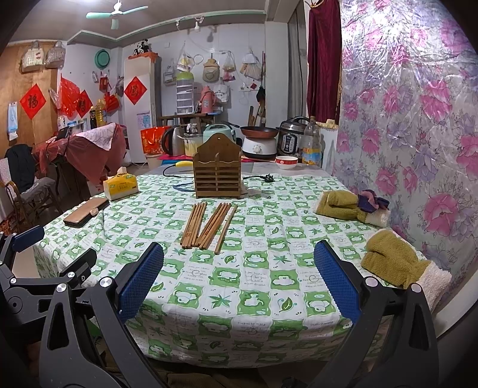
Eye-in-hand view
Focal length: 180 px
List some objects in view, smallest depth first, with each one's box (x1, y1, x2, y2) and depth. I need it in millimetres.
- wooden chopstick: [183, 204, 200, 248]; 342 mm
- wooden chopstick: [200, 203, 231, 249]; 349 mm
- wooden chopstick: [194, 203, 226, 247]; 395 mm
- wooden chopstick: [187, 202, 207, 249]; 509 mm
- wooden utensil holder: [193, 133, 241, 198]; 534 mm
- yellow tissue pack: [103, 167, 139, 201]; 549 mm
- red bowl: [275, 156, 298, 170]; 916 mm
- plastic oil bottle: [301, 116, 321, 166]; 932 mm
- red frying pan: [221, 121, 278, 138]; 1057 mm
- electric pressure cooker: [277, 116, 310, 162]; 1067 mm
- white induction cooker: [242, 137, 277, 159]; 1113 mm
- green rice cooker: [203, 124, 236, 144]; 1186 mm
- electric kettle: [161, 126, 185, 156]; 1258 mm
- plastic oil bottle: [95, 99, 107, 127]; 1474 mm

